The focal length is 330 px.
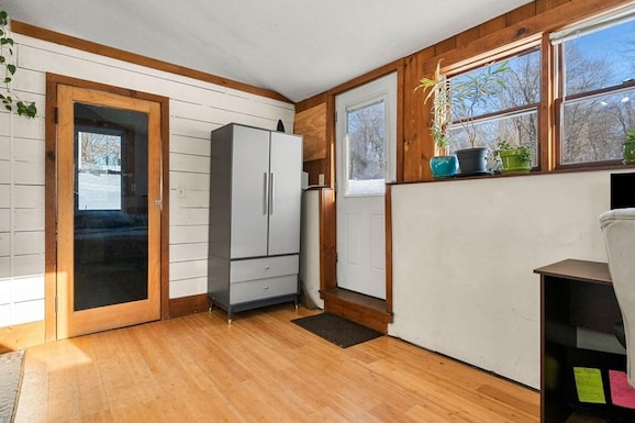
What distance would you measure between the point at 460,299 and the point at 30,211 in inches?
127

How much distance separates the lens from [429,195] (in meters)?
2.45

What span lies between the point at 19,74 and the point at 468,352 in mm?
3792

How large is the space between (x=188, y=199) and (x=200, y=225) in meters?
0.29

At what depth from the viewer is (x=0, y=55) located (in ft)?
7.93

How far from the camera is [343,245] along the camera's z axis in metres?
3.50

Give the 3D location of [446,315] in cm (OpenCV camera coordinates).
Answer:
(91, 73, 234)

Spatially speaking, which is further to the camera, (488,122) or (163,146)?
(163,146)

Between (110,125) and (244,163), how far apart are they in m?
1.17

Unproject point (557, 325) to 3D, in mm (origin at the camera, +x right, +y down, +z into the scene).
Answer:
(1157, 550, 1609)

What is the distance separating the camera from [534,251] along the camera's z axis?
1932mm

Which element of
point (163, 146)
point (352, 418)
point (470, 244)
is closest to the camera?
point (352, 418)

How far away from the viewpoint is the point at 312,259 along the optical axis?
3.57 meters

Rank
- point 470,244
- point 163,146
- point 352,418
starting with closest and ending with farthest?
point 352,418 < point 470,244 < point 163,146

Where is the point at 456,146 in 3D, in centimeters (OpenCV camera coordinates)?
(109, -51, 261)

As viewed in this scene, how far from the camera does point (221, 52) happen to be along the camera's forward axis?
307 cm

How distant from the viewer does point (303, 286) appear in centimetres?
365

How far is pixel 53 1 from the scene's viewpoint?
7.78 ft

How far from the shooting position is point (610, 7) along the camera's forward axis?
1.80 meters

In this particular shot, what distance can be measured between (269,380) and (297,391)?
212 millimetres

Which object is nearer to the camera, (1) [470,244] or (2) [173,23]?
(1) [470,244]

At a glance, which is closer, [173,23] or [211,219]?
[173,23]

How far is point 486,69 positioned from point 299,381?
8.17ft
